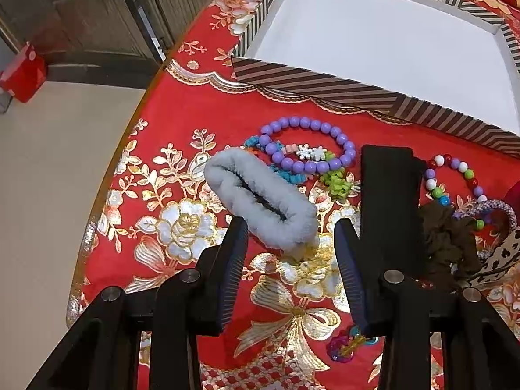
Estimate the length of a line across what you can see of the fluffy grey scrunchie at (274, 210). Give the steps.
Real size ≈ 8.1 cm
Edge pixels: (216, 153), (307, 242)
Size in the image = √((307 - 216)² + (242 - 153)²) = 127 px
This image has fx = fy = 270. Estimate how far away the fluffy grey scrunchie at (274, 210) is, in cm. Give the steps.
Depth = focal length · real size / size in the image = 270 · 8.1 / 127 = 17.2 cm
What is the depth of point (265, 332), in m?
0.17
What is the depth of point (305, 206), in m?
0.16
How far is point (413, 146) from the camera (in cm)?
22.3
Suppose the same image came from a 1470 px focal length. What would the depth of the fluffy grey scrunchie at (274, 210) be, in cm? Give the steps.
Depth = focal length · real size / size in the image = 1470 · 8.1 / 127 = 93.8 cm
